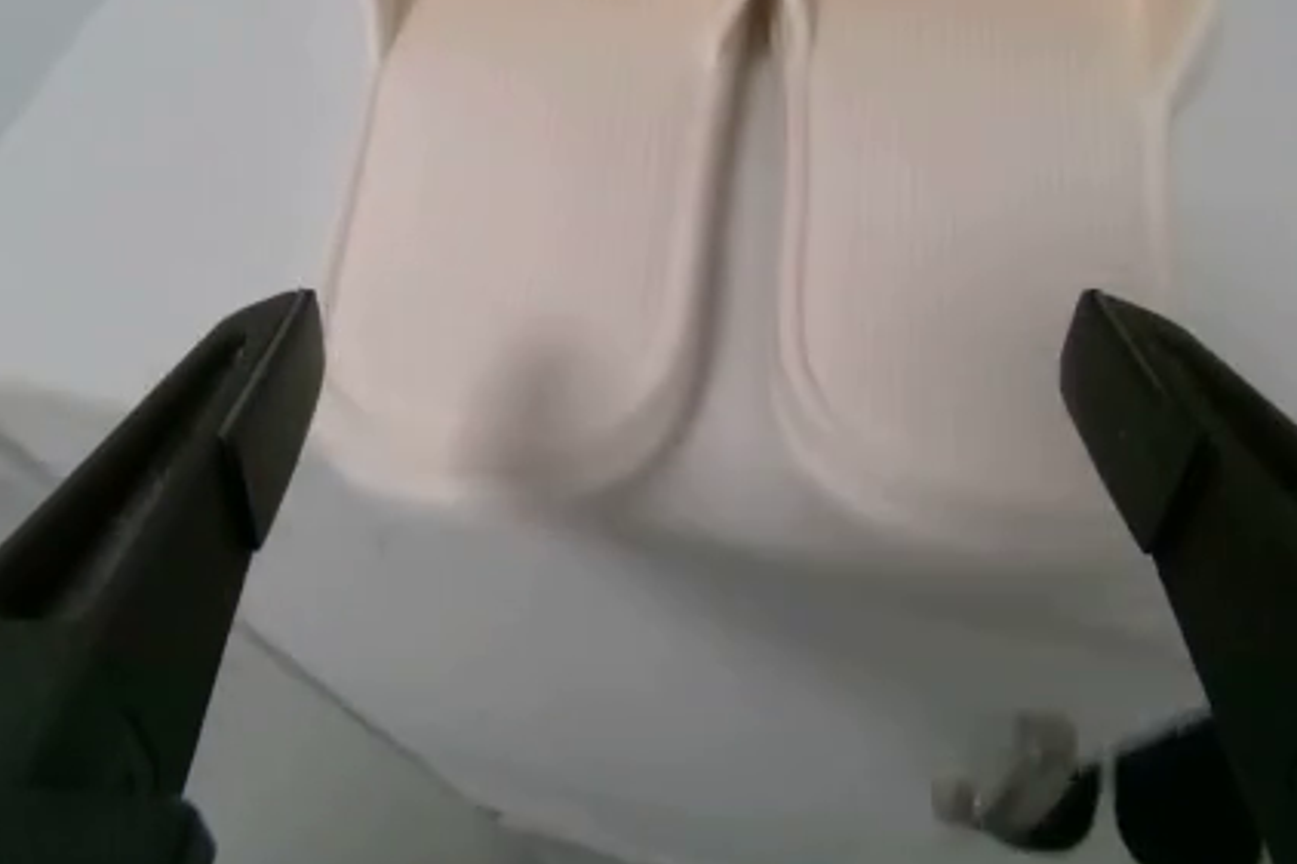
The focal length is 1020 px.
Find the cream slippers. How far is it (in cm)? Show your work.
Position in the image: (530, 192)
Endpoints: (369, 131), (1163, 192)
Apparent size = √((1163 − 369)² + (192 − 131)²) = 796 px
True size ≈ 17.4 cm
Depth = focal length × true size ÷ apparent size = 1020 × 17.4 ÷ 796 = 22.3 cm
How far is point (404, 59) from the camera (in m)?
0.239
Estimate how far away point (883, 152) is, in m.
0.224
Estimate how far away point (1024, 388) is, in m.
0.196
